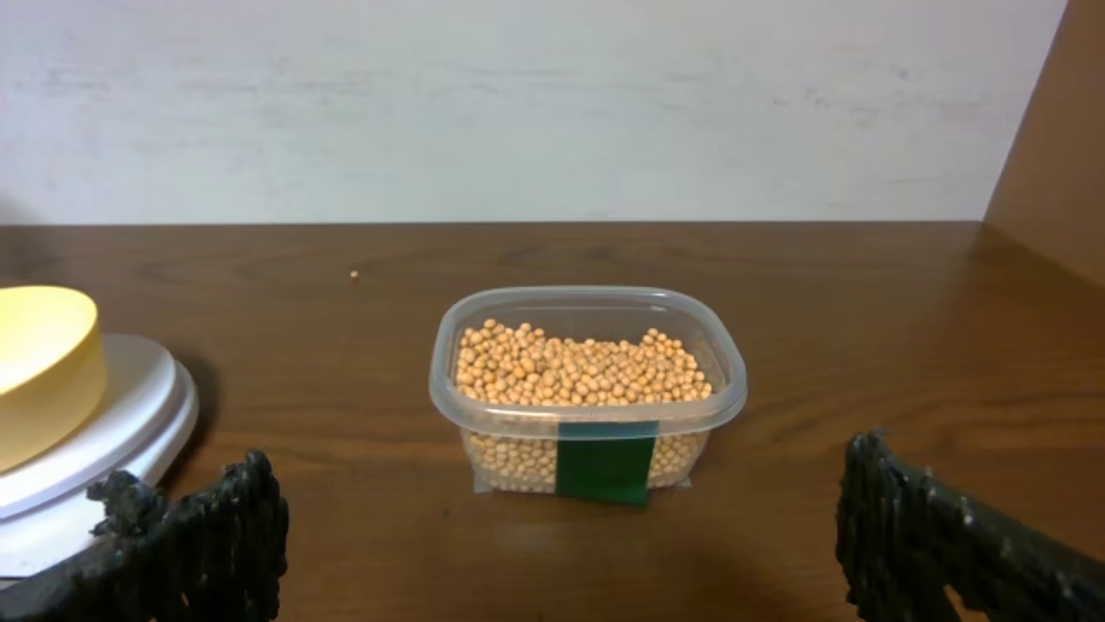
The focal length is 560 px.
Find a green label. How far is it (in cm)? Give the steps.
Position in the image: (599, 465)
Edge pixels: (558, 454), (649, 464)
Size in the image = √((649 − 558)² + (464 − 454)²) = 92 px
Actual size ≈ 4.5 cm
Distance = focal length × actual size / size in the image = 560 × 4.5 / 92 = 27.4 cm
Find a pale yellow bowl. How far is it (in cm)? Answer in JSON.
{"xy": [52, 353], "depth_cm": 27.2}
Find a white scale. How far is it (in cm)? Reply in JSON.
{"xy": [132, 437], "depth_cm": 28.6}
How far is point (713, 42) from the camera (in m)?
0.541
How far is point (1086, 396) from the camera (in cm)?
38.3
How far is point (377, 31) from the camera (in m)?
0.518
